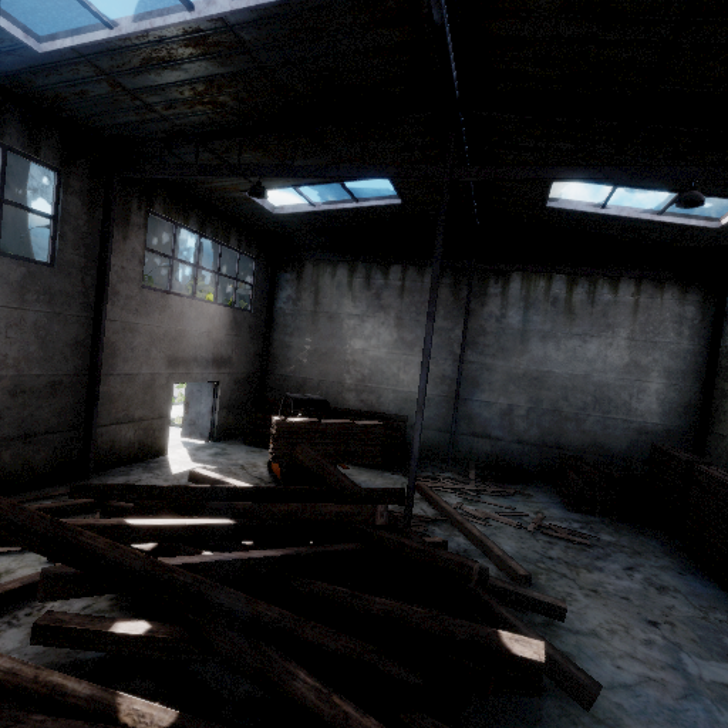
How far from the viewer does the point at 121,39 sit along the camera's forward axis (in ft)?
24.4

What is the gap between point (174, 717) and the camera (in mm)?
3921

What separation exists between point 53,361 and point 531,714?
1087 cm

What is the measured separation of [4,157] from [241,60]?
4999mm

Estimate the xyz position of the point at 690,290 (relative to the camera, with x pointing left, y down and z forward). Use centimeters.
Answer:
(-1061, -237, 1446)

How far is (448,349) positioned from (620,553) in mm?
8807

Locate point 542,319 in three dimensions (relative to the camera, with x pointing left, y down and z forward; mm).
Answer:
(-6278, -1560, 15768)

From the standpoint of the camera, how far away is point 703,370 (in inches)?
564

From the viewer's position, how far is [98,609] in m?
6.04

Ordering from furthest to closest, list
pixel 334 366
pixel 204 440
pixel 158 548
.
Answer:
pixel 334 366
pixel 204 440
pixel 158 548

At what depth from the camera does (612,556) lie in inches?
373

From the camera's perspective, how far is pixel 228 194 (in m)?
13.9

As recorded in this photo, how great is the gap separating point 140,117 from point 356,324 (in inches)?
386

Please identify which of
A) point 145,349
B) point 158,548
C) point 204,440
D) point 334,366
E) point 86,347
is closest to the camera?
point 158,548

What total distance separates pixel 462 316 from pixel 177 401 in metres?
17.3

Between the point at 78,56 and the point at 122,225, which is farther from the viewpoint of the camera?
the point at 122,225

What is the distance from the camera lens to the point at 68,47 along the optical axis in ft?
25.0

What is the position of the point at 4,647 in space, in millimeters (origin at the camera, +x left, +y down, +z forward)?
(4021, 3190, 5187)

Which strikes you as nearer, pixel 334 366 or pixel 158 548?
pixel 158 548

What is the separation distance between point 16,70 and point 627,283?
16.5 metres

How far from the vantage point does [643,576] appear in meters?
8.63

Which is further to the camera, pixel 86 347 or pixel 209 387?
pixel 209 387

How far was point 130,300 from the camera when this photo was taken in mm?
12047
